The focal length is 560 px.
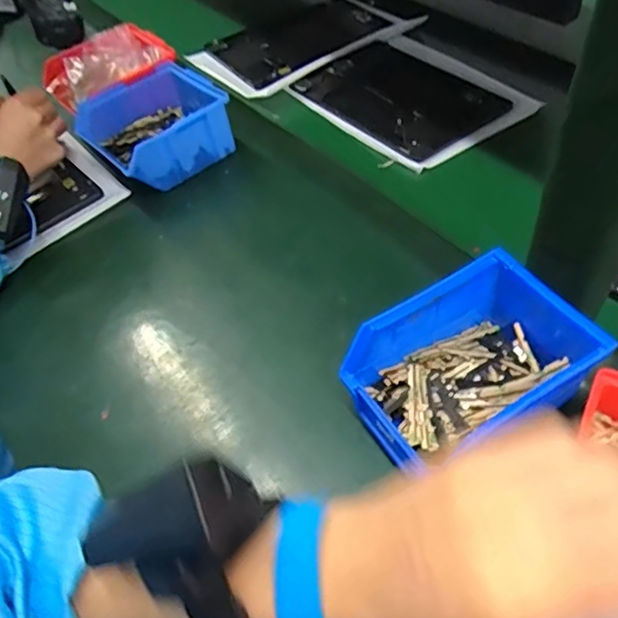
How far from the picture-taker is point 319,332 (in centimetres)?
45.9

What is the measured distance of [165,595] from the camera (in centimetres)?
21.6

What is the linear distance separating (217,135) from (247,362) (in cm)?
28.0

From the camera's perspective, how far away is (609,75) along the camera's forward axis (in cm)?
25.7

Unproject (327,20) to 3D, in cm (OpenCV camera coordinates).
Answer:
(2.7, -41.1, 81.7)

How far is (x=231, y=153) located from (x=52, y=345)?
27.6 cm

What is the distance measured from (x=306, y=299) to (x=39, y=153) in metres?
0.33

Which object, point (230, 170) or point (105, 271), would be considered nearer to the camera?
point (105, 271)

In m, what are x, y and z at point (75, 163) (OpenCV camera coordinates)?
(-0.258, -0.160, 0.639)

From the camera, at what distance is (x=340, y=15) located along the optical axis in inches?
32.12

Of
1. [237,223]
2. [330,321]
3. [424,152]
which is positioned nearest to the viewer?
[330,321]

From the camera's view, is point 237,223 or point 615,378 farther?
point 237,223

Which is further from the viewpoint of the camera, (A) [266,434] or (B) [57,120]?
(B) [57,120]

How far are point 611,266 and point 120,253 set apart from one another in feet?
1.40

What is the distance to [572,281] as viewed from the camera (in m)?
0.35

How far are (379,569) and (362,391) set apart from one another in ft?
0.60

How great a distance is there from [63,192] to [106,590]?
490mm

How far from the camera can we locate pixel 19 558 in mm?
249

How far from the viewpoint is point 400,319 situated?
371mm

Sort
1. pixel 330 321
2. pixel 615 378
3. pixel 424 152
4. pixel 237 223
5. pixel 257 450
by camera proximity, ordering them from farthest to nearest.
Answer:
pixel 424 152, pixel 237 223, pixel 330 321, pixel 257 450, pixel 615 378

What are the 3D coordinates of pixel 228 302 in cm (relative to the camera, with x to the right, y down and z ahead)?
(-6.8, -0.5, 48.1)

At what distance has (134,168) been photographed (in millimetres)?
559

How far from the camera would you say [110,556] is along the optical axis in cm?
22.1
